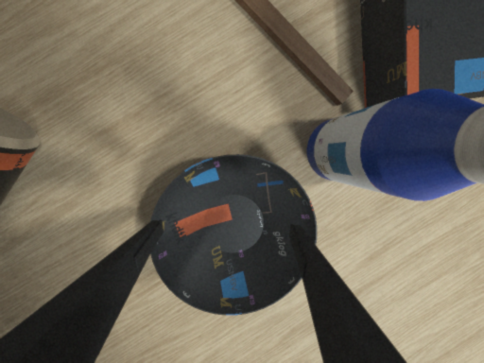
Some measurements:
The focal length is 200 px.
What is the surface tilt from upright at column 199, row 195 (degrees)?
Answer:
51°
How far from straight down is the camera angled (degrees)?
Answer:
10°
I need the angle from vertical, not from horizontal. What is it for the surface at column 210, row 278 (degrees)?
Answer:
49°
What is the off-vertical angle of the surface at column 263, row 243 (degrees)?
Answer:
54°
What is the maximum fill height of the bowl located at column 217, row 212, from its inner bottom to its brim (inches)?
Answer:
1.3 in
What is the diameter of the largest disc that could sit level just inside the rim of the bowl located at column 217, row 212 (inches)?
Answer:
4.8 in
